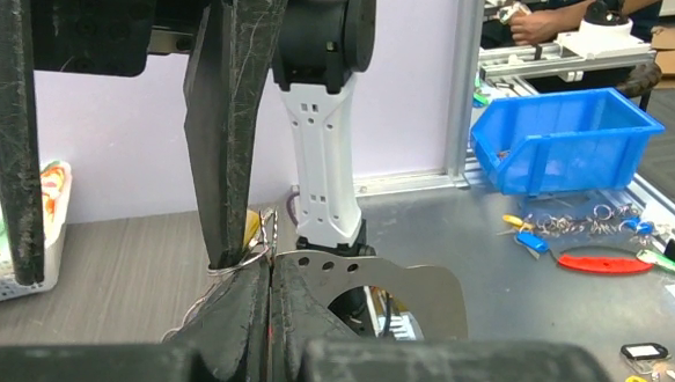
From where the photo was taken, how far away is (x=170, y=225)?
847mm

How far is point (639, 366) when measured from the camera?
1.950 feet

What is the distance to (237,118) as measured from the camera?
0.12m

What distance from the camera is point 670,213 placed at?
824mm

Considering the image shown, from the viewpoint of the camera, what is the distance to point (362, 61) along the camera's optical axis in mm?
436

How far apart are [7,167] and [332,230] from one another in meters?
0.45

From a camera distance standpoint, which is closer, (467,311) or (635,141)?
(467,311)

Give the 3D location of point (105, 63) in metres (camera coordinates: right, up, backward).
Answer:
(-0.074, 0.041, -0.154)

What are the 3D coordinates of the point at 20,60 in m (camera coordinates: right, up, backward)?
(-0.067, 0.028, -0.098)

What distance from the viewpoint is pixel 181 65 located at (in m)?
0.78

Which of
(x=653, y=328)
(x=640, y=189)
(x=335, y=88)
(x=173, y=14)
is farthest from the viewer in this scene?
(x=640, y=189)

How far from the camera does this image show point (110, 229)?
838 millimetres

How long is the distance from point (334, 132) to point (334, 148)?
18mm

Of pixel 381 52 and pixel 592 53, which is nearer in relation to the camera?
pixel 381 52

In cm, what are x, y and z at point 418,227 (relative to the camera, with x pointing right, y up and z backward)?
(12.6, -5.9, -82.2)

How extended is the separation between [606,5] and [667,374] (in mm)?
1032

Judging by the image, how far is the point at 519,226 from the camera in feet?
2.65

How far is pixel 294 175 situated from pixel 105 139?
0.34 metres

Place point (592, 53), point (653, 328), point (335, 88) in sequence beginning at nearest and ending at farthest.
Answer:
point (335, 88) < point (653, 328) < point (592, 53)

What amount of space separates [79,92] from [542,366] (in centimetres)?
87.2

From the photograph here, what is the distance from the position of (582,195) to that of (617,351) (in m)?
0.33

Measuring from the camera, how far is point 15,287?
67.3 centimetres

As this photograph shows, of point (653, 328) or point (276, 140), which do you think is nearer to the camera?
point (653, 328)
